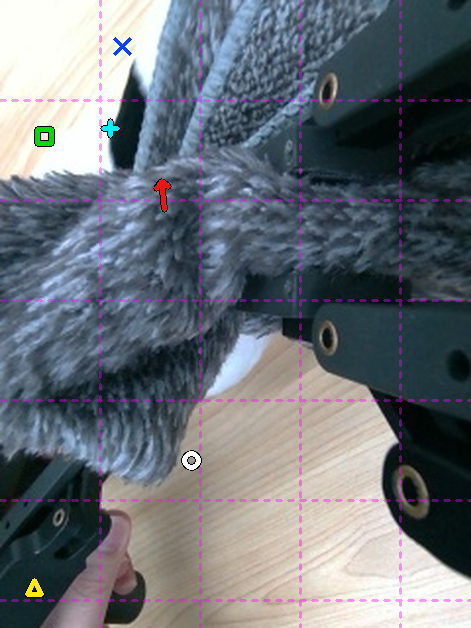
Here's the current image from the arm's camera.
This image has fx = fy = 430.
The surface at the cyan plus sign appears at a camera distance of 0.28 metres.
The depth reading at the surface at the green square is 0.31 metres.
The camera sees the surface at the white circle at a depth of 0.28 metres.
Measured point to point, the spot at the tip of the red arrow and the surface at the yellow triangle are 0.15 metres apart.
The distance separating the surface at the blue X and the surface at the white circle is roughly 0.28 metres.
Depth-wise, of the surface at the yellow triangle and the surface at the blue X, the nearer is the surface at the yellow triangle.
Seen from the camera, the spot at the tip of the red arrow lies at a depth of 0.08 metres.
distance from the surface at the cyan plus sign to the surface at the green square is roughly 0.07 metres
